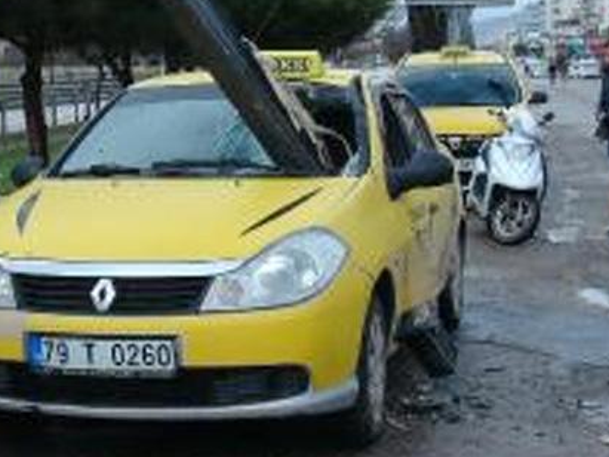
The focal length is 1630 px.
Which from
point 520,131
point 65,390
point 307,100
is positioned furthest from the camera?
point 520,131

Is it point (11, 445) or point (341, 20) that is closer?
point (11, 445)

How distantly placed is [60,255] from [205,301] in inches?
23.5

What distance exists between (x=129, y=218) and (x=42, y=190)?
32.7 inches

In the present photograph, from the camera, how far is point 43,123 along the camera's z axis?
21751mm

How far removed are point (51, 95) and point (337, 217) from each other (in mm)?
32725

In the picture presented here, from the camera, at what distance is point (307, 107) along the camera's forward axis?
812 cm

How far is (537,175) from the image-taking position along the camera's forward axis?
47.1 feet

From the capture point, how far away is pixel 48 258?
20.3 ft

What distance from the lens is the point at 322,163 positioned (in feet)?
24.3

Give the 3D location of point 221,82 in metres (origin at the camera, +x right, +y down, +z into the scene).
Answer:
(-0.37, -0.66, 7.35)

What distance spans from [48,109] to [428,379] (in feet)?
103

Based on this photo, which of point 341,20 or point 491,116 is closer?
point 491,116

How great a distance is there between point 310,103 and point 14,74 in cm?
4130

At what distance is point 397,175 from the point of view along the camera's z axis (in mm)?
7392

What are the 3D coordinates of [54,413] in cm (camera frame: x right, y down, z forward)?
(-94, 69, 611)

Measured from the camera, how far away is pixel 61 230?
6.41 m

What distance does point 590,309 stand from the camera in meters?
10.8

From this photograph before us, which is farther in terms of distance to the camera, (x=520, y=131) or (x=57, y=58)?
(x=57, y=58)

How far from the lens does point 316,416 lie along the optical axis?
6483 mm

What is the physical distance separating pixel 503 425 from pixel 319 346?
4.81ft

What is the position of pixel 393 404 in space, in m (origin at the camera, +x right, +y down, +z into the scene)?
(0.40, 0.80, 7.59)

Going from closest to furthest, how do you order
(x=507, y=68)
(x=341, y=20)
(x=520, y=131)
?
(x=520, y=131) → (x=507, y=68) → (x=341, y=20)
